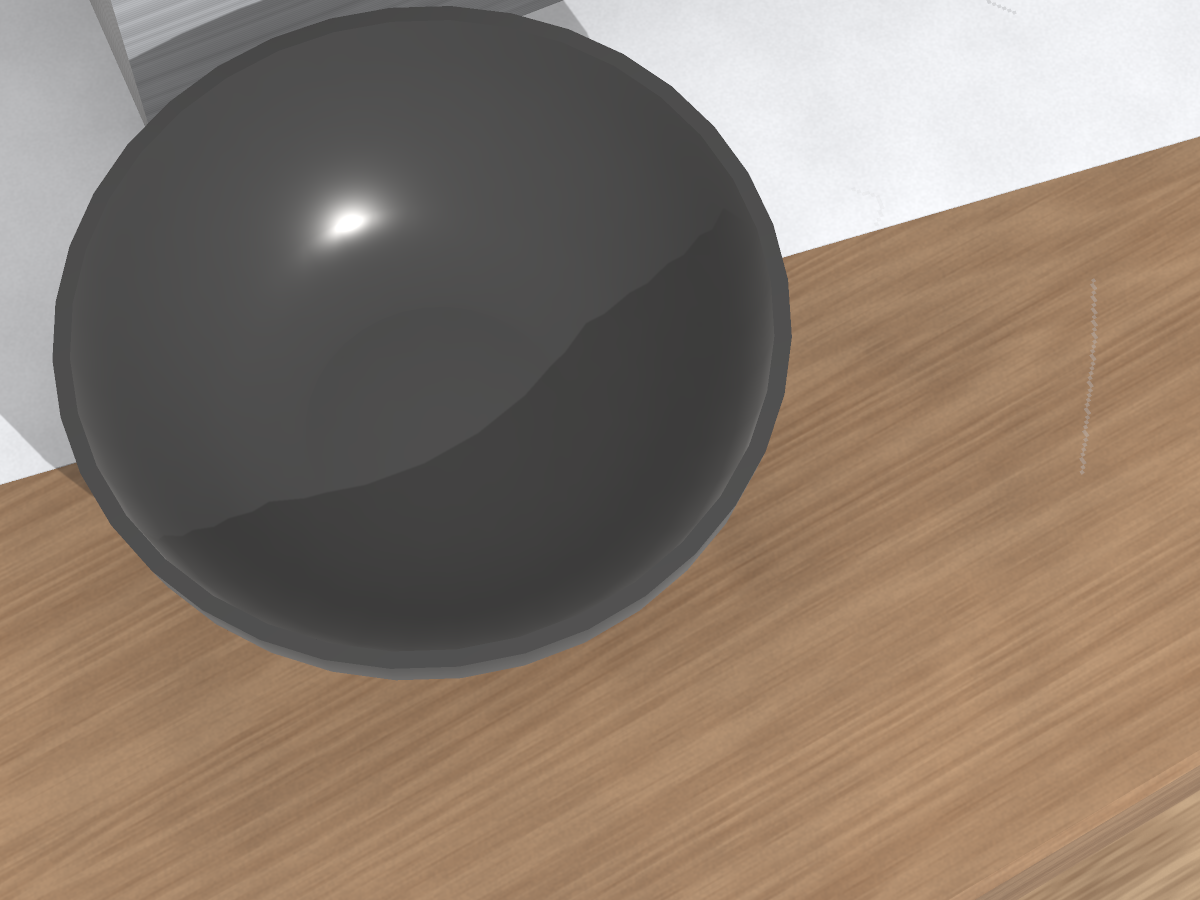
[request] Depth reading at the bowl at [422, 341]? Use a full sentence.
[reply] Seen from the camera, the bowl at [422, 341] lies at a depth of 0.522 m.
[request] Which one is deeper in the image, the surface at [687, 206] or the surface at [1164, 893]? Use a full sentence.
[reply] Comparing the surface at [1164, 893] with the surface at [687, 206], the object at greater depth is the surface at [1164, 893].
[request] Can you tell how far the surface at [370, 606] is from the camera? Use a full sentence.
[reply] Along the camera's viewing axis, the surface at [370, 606] is 0.495 m out.
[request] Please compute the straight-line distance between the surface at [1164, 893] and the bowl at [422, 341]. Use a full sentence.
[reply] The straight-line distance between the surface at [1164, 893] and the bowl at [422, 341] is 0.918 m.
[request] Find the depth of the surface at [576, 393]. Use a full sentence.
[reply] Looking through the camera, the surface at [576, 393] is about 0.517 m away.
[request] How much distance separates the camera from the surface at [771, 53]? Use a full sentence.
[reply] From the lens, the surface at [771, 53] is about 0.552 m away.
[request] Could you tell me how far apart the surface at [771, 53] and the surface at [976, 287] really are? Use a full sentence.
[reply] The distance from the surface at [771, 53] to the surface at [976, 287] is 0.065 m.
